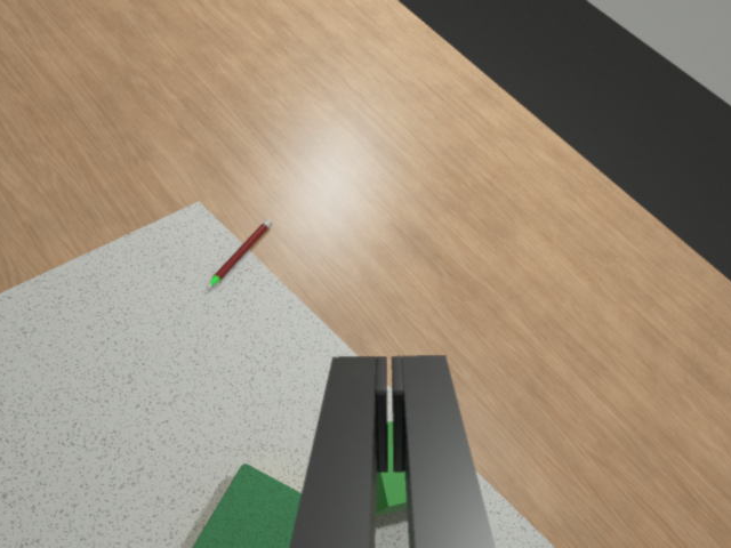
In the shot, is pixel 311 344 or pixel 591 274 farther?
pixel 591 274

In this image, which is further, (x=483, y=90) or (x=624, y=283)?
(x=483, y=90)

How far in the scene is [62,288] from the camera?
37.3 cm

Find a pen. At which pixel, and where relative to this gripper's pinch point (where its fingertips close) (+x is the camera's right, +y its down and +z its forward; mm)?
(240,252), offset (-119, -45, 329)

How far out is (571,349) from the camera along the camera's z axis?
48.5cm

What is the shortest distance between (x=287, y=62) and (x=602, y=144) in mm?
2382

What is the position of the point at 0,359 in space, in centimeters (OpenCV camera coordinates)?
(-25.3, 5.9, 33.3)

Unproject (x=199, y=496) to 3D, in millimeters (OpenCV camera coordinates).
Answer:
(-112, 150, 317)

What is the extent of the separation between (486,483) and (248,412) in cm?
20.1

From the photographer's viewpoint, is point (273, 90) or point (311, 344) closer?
point (311, 344)

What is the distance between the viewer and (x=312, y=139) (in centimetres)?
56.0

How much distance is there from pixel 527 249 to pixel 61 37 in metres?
0.592

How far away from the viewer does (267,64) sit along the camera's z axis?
0.621m

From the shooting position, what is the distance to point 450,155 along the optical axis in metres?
0.623

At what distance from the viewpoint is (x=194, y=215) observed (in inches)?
17.64

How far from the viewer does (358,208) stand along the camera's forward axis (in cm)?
51.6

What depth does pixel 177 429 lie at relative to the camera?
1.107 ft

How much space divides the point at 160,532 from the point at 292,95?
49.7cm
